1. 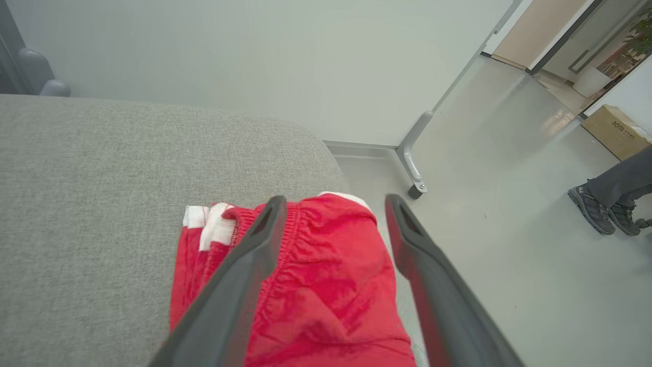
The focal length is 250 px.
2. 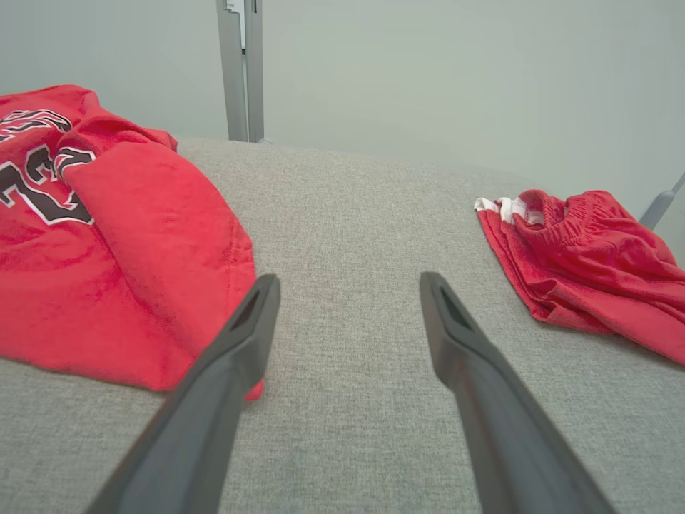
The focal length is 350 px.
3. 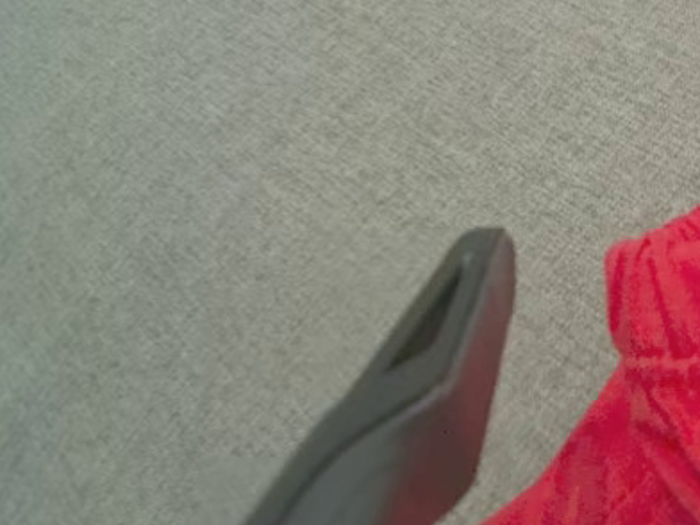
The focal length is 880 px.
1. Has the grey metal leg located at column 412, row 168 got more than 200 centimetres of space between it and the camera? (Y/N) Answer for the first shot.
N
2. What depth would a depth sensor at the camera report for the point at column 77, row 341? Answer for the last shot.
23.8 centimetres
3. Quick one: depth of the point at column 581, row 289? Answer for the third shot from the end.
92.3 centimetres
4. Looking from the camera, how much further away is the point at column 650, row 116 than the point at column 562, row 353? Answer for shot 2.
49.3 centimetres
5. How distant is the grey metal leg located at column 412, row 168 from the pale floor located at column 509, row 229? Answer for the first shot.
51.2 centimetres
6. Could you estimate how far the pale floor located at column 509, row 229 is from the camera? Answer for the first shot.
102.2 centimetres
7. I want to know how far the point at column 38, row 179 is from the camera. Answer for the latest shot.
28.2 centimetres
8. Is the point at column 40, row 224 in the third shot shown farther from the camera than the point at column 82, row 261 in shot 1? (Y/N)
Y
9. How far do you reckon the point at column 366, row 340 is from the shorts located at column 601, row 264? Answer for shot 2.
18.0 centimetres
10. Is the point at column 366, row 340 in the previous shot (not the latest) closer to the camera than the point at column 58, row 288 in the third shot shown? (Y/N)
Y
